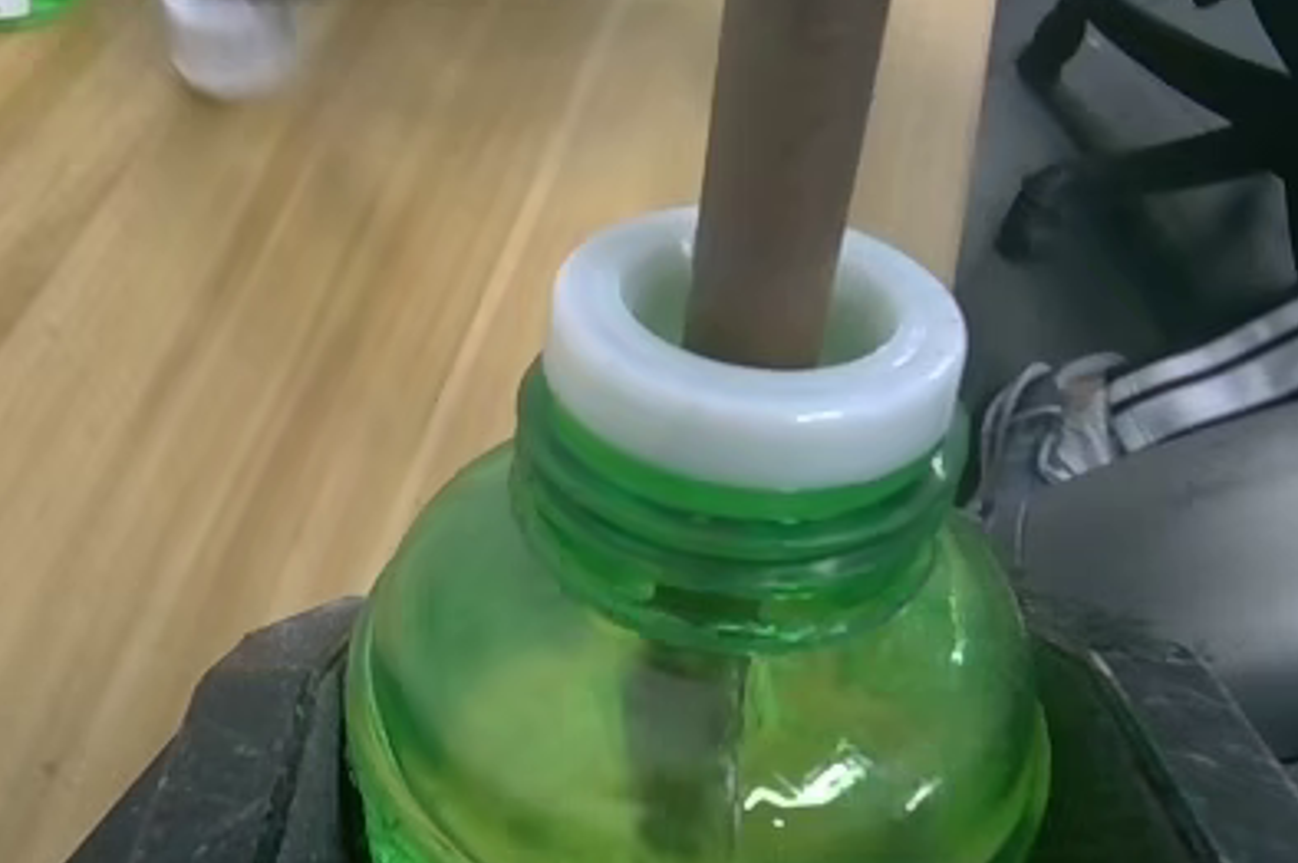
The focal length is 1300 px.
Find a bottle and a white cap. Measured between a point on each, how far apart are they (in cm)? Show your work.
Bottle: at (703, 755), depth ≈ 6.7 cm
White cap: at (848, 419), depth ≈ 5.9 cm
Gap across the image ≈ 1.8 cm
Depth gap = 6.7 - 5.9 = 0.8 cm
Distance = √(gap across the image² + depth gap²) = √(1.8² + 0.8²) = 2.0 cm
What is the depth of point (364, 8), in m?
0.300
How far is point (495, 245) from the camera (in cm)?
27.0
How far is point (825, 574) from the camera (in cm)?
6.4
